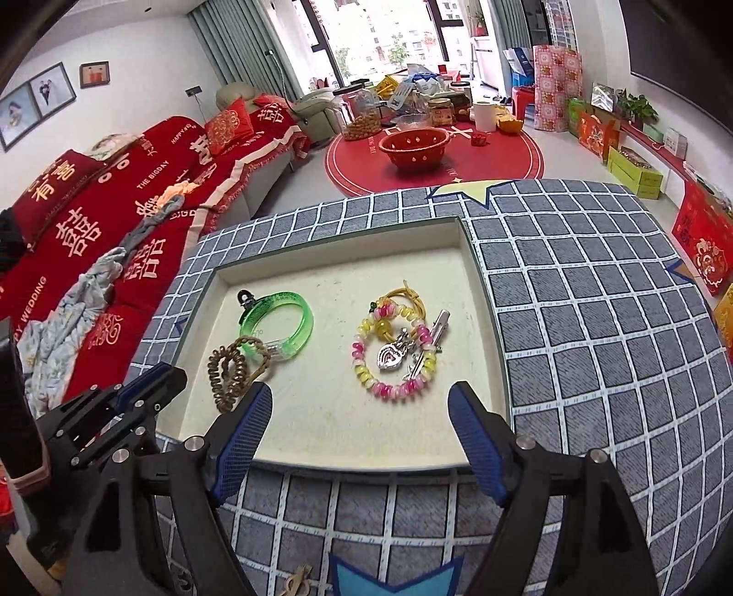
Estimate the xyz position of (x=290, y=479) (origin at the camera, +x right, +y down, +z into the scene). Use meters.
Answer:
(-0.051, 0.123, 0.179)

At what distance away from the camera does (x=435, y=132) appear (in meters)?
0.616

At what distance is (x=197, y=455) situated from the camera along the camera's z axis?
6.5 cm

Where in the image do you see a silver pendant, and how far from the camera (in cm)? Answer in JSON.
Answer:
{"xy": [393, 355], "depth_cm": 21.0}

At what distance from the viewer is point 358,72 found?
3123 mm

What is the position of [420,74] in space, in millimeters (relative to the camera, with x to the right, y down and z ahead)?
(270, -1048, 881)

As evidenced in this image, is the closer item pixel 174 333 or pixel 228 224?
pixel 174 333

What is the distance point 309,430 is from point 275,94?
3420 mm

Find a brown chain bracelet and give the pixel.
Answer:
(228, 366)

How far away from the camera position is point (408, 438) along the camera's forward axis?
174 millimetres

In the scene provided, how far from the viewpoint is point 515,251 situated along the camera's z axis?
0.801 ft

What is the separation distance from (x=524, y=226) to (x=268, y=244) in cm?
33.5

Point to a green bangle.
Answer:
(307,321)

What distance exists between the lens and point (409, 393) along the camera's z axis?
0.608 ft

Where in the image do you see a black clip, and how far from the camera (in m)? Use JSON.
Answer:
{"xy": [244, 295], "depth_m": 0.281}

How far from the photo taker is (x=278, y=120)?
1.624 m

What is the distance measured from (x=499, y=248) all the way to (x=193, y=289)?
416mm

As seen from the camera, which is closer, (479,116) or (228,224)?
(479,116)

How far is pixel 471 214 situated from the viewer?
29.5 centimetres

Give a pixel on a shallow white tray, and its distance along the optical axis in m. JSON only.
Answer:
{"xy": [344, 239], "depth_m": 0.278}

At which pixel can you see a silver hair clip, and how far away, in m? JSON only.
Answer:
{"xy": [435, 325], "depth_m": 0.215}

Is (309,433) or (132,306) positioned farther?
(132,306)

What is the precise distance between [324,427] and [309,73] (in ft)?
14.440
